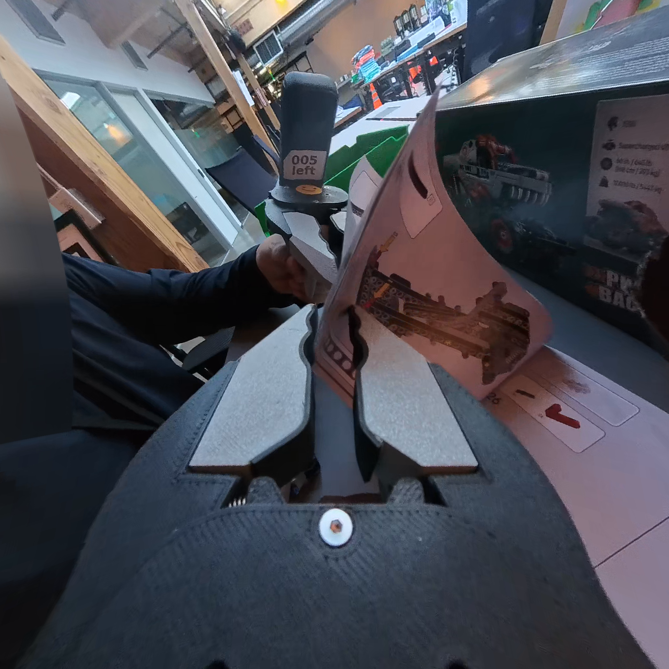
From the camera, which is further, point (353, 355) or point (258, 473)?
point (353, 355)

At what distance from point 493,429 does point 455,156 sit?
27.3 centimetres

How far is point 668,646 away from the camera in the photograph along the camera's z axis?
0.10 m

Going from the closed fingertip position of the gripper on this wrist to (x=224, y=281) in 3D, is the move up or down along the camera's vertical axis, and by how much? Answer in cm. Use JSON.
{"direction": "up", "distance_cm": 6.5}

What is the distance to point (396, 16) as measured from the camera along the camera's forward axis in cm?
483.2

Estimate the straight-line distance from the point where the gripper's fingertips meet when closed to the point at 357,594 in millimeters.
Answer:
123

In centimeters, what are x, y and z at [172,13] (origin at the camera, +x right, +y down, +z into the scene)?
(-256.1, -508.7, 445.1)

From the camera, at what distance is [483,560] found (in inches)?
1.81

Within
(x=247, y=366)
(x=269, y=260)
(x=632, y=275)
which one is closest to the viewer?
(x=247, y=366)

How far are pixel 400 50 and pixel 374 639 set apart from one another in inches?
246.55

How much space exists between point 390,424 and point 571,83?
20.5 cm

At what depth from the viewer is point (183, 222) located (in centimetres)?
455.8

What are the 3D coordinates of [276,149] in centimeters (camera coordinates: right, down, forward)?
(-99.1, -314.5, 476.7)

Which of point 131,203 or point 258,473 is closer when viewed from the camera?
point 258,473

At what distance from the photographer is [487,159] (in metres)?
0.22

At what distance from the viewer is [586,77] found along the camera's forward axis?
0.14 metres

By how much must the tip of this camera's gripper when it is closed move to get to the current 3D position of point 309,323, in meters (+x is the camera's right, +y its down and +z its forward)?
(-0.010, 0.009, -0.034)

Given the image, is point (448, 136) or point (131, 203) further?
point (131, 203)

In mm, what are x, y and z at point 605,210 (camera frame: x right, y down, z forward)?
(147, -67, 152)

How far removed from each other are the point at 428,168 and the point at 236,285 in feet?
1.13

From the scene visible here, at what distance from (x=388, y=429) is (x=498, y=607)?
0.04 metres

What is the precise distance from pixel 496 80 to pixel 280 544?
1.077ft

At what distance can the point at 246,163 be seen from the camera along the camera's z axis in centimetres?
150.3

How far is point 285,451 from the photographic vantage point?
0.07m

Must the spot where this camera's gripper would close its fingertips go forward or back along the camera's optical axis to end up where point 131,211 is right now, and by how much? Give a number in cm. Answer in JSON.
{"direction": "forward", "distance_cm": 77.3}

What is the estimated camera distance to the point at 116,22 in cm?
367.9

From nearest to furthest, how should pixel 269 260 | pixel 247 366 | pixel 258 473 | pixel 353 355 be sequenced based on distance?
pixel 258 473 < pixel 247 366 < pixel 353 355 < pixel 269 260
